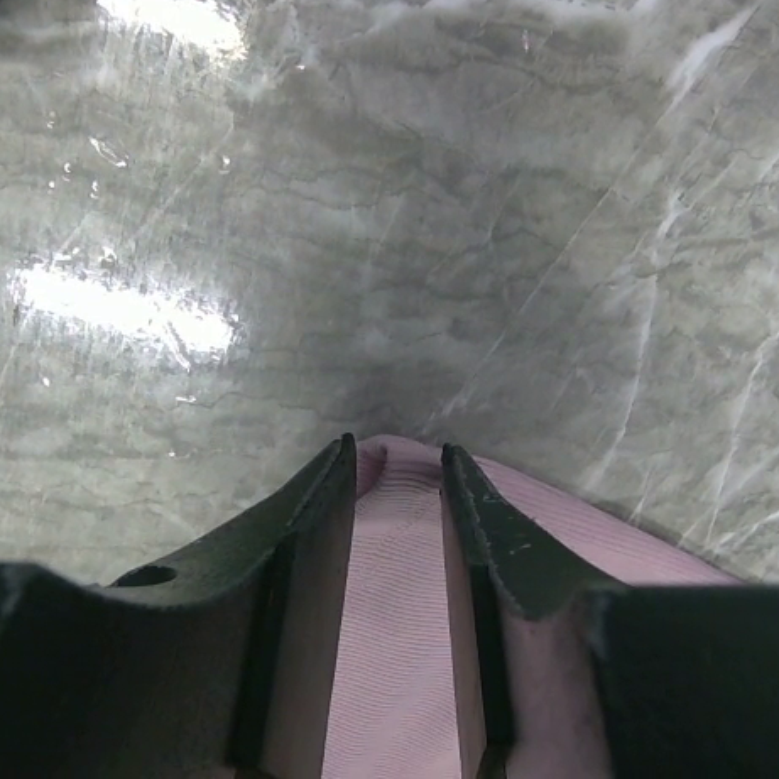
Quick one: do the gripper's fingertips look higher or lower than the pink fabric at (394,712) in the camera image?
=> higher
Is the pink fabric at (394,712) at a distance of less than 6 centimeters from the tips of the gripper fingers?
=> no
